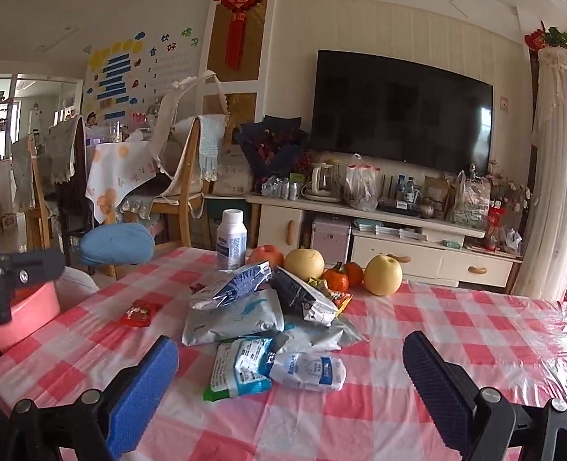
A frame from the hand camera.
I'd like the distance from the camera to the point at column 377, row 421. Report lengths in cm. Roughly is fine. roughly 23 cm
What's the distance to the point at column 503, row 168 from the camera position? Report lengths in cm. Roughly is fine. roughly 146 cm
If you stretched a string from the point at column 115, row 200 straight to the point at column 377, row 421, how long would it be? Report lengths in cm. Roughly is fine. roughly 154 cm
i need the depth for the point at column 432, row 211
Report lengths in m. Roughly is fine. roughly 1.52 m
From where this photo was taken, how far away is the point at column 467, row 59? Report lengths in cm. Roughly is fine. roughly 137 cm
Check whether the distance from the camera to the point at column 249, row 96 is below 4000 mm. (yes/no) yes
